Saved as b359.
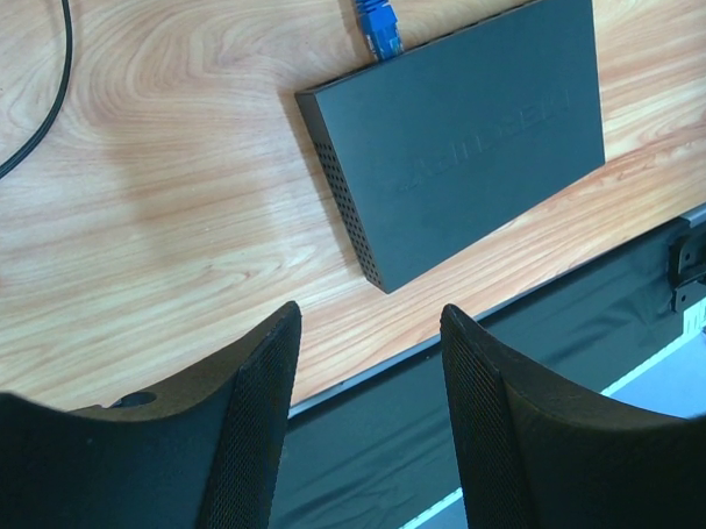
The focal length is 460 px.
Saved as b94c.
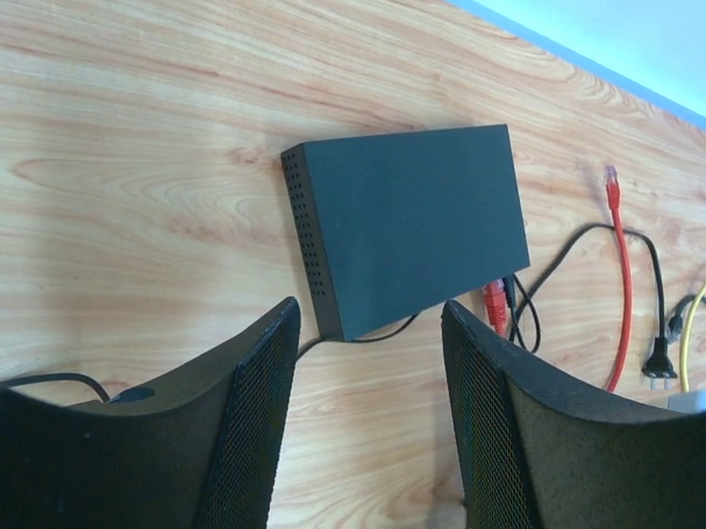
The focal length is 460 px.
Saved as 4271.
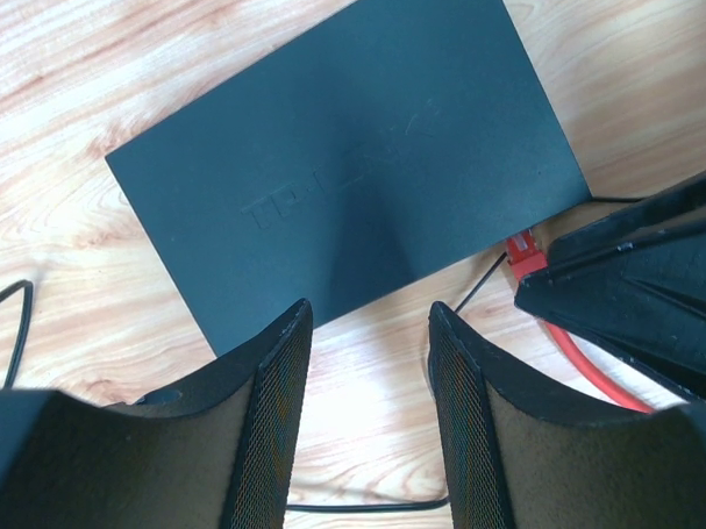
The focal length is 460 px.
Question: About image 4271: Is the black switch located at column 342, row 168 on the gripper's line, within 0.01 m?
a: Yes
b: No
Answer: b: No

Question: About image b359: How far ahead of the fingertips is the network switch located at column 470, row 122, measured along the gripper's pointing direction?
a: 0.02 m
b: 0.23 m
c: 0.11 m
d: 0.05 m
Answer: c: 0.11 m

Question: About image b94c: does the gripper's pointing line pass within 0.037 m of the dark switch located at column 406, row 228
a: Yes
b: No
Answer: b: No

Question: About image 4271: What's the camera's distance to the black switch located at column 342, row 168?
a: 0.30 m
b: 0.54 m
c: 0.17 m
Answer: c: 0.17 m

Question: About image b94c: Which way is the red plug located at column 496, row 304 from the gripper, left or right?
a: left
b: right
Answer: b: right

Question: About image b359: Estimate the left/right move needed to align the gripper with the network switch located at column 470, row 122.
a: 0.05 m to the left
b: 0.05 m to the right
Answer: b: 0.05 m to the right

